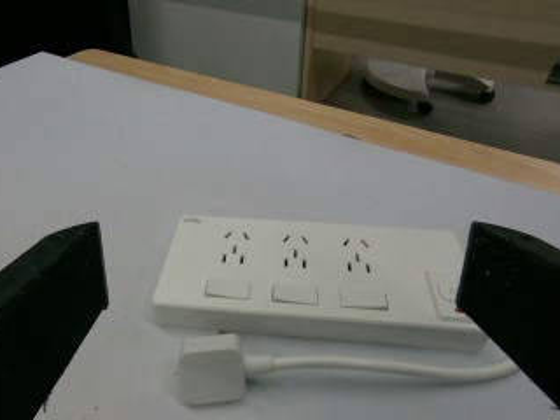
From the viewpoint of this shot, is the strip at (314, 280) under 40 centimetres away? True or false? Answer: true
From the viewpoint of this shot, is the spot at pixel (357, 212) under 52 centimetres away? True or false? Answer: true
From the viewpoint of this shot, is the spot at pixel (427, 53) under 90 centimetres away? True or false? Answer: false
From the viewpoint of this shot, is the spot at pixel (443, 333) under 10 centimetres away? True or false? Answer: false
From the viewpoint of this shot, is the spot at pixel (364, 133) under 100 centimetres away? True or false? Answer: true
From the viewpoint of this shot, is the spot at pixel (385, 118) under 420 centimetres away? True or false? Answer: true
